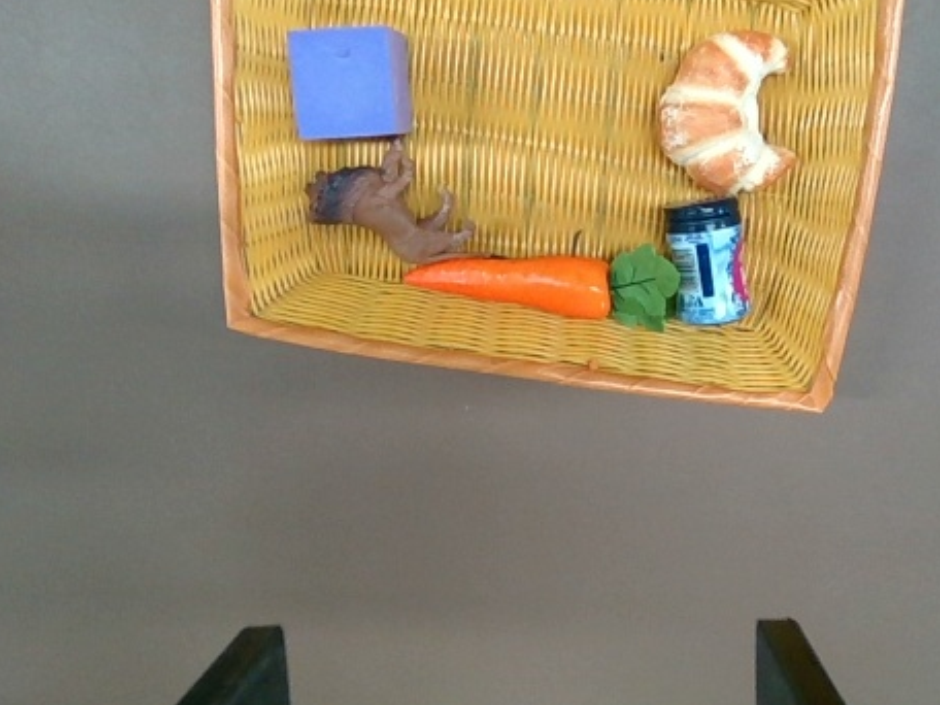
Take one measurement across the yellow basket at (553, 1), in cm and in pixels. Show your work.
Actual size ≈ 39.2 cm
Edge pixels: (215, 89), (878, 170)
Size in the image = sqrt((878 - 215)^2 + (170 - 89)^2) = 668 px
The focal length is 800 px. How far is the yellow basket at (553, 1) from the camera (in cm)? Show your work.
Depth = focal length * actual size / size in the image = 800 * 39.2 / 668 = 46.9 cm
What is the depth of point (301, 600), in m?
0.62
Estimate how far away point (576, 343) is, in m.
0.53
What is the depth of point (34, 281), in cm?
56.9
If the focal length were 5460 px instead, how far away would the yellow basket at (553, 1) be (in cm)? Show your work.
Depth = focal length * actual size / size in the image = 5460 * 39.2 / 668 = 320.4 cm
